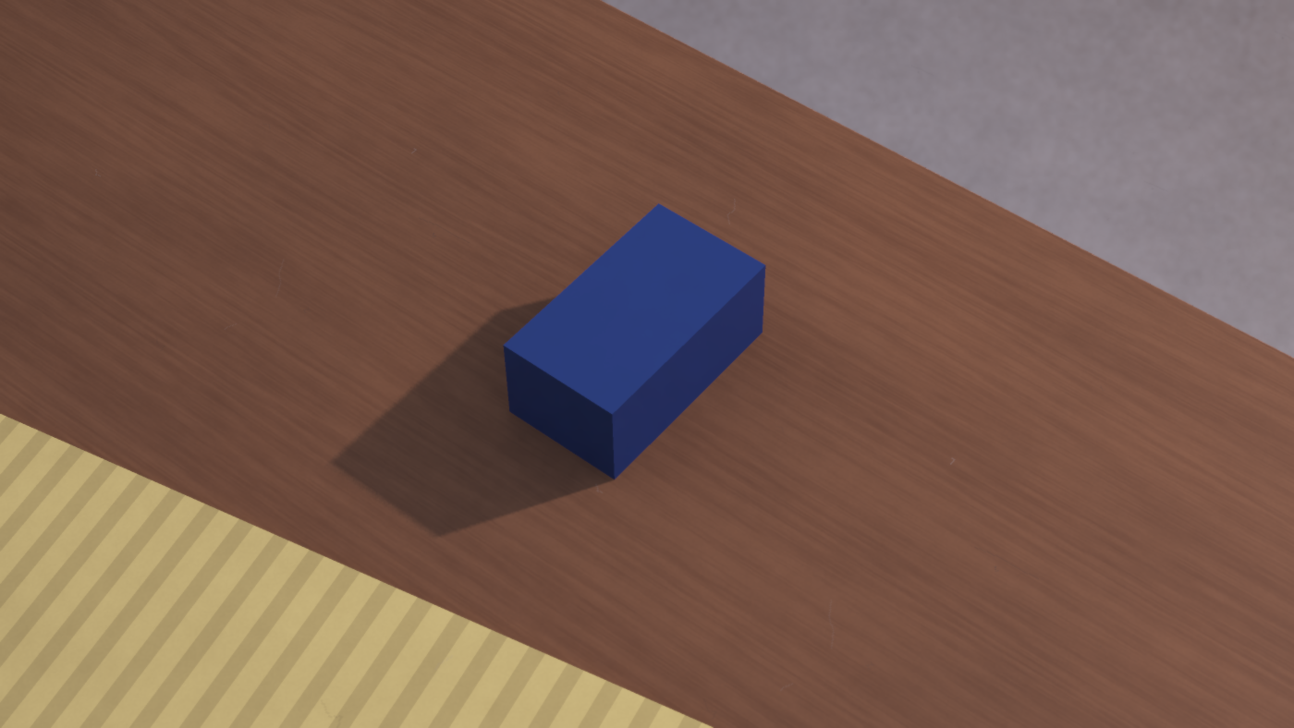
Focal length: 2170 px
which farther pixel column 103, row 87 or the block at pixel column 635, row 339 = pixel column 103, row 87
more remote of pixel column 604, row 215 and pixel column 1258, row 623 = pixel column 604, row 215
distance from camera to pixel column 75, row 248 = 0.562 m
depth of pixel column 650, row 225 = 0.531 m
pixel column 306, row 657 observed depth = 0.480 m
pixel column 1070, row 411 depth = 0.525 m
